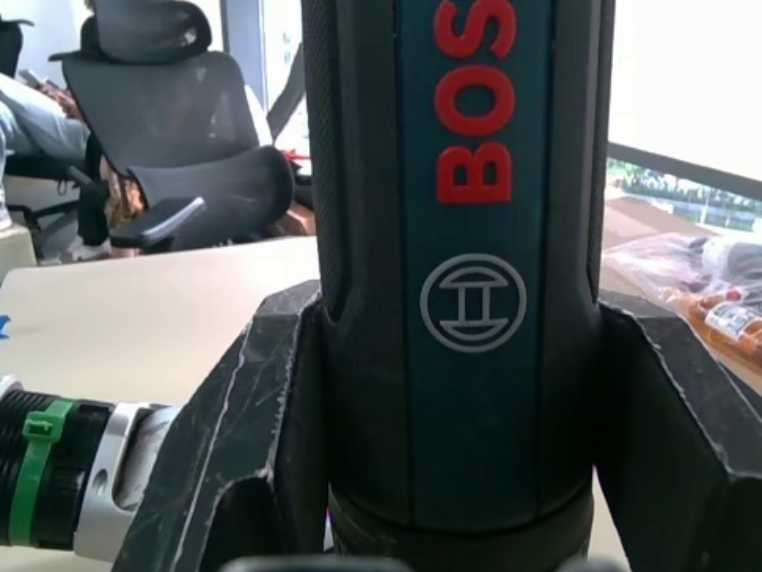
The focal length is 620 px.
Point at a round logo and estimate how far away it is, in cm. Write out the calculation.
Pixel: (475, 291)
Endpoints: (420, 304), (525, 304)
Size in the image = 525 - 420 = 105 px
Actual size ≈ 1.2 cm
Depth = focal length * actual size / size in the image = 620 * 1.2 / 105 = 7.1 cm
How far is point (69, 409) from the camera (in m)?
0.243
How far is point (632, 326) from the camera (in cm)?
7.3
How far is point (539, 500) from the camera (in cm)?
7.5
